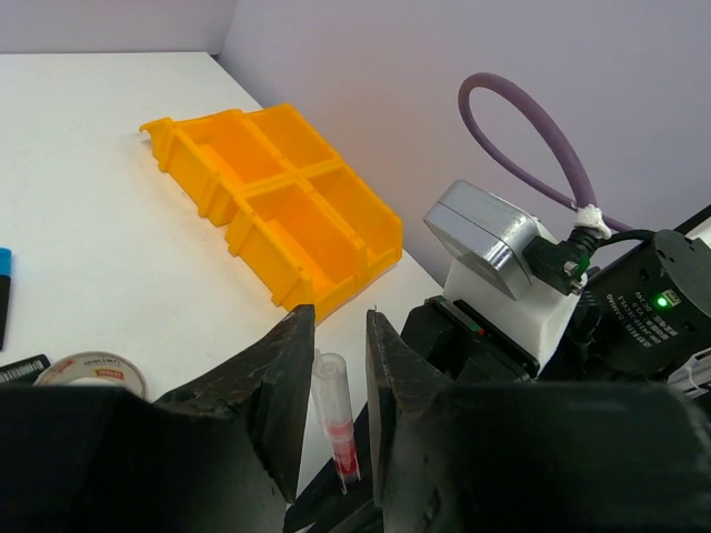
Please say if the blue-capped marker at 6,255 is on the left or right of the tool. Left, as far as I can tell.
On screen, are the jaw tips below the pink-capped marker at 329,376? No.
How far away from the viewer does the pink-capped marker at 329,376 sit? The depth is 14.9 centimetres.
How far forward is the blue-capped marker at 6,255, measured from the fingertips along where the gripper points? Looks like 18.7 centimetres.
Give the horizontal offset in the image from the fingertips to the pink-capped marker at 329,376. Best guess: 0.3 centimetres left.
